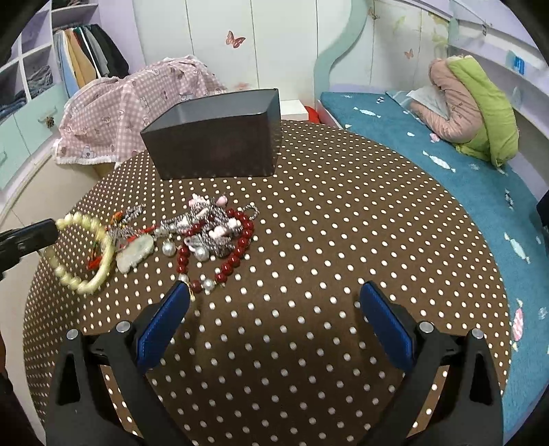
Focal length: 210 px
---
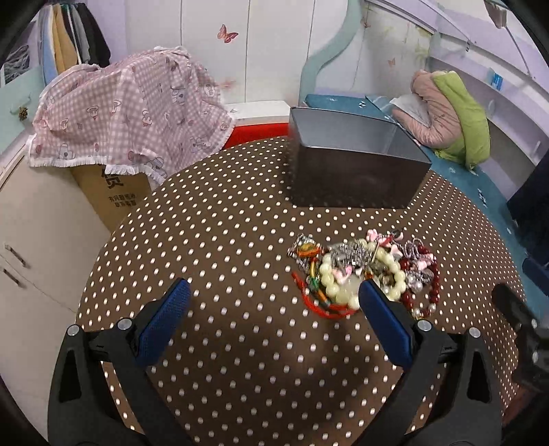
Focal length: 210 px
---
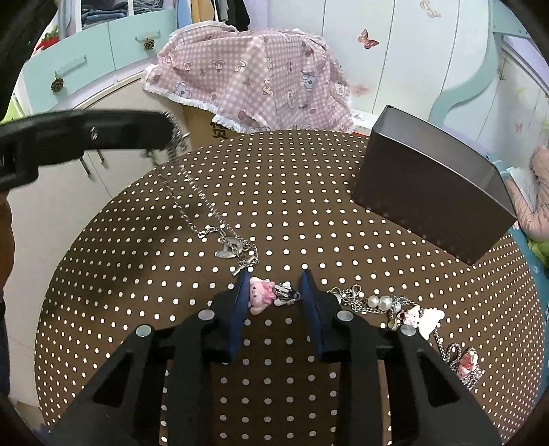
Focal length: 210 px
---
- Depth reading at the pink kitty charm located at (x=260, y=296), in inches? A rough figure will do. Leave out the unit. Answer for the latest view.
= 5
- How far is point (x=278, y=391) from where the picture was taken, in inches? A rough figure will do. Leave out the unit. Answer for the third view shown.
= 3
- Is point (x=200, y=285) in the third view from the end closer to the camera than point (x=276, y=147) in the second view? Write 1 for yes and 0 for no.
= 1
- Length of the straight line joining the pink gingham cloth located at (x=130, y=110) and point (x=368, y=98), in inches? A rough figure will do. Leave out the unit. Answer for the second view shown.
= 62
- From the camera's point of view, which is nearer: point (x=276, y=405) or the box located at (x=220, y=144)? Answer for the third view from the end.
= point (x=276, y=405)
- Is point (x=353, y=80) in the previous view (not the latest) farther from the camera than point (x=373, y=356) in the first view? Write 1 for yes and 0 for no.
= 1
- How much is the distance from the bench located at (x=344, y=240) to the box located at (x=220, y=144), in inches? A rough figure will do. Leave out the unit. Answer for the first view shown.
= 6
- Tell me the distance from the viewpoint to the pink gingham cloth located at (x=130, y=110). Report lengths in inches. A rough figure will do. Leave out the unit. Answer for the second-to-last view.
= 18
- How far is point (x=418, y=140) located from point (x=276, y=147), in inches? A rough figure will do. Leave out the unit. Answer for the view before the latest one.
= 47
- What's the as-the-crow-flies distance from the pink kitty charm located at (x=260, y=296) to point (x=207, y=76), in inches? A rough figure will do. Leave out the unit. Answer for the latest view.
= 33
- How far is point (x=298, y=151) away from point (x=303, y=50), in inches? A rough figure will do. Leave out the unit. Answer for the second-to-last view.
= 54
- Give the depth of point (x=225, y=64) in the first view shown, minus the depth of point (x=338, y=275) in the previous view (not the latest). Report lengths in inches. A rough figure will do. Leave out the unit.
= 36
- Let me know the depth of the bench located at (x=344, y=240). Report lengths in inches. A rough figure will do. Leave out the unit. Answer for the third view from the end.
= 6
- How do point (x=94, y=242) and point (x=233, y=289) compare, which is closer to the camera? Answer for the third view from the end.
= point (x=233, y=289)
